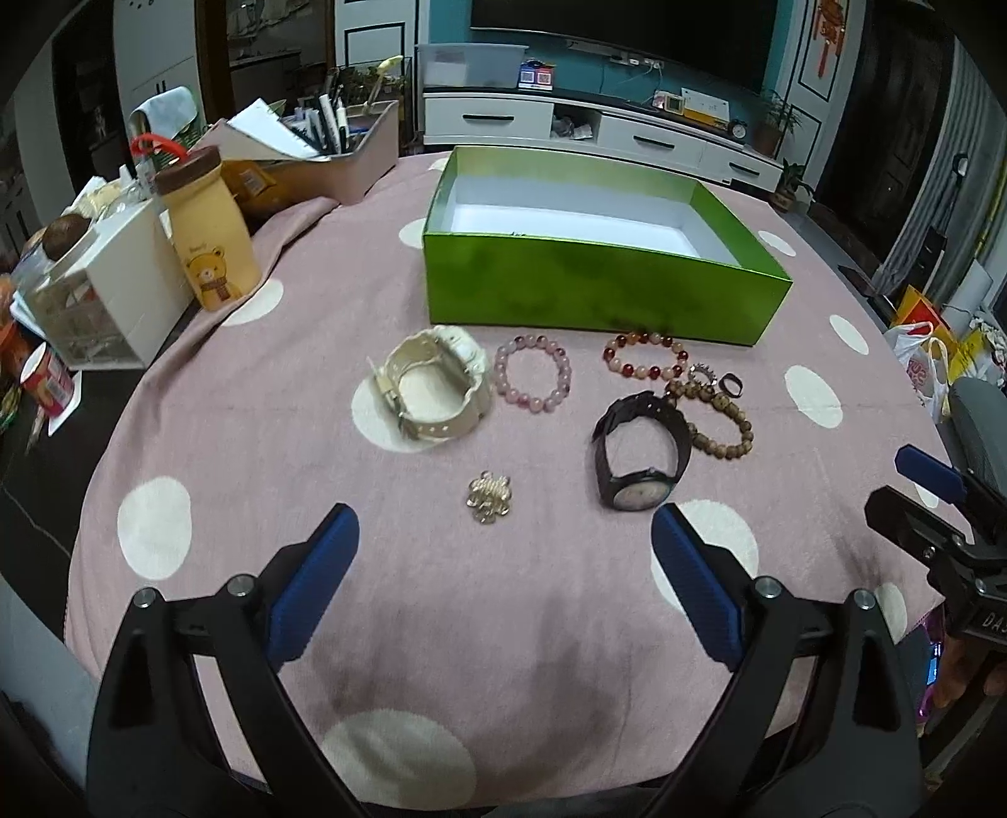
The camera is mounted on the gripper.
Between the yellow bottle and the black watch, the more distant from the lens is the yellow bottle.
In this image, the depth of the green box is roughly 8.9 inches.
To fit around the gold brooch, the fingers should spread 0.8 inches.
Looking through the camera, the gold brooch is about 7.2 inches away.
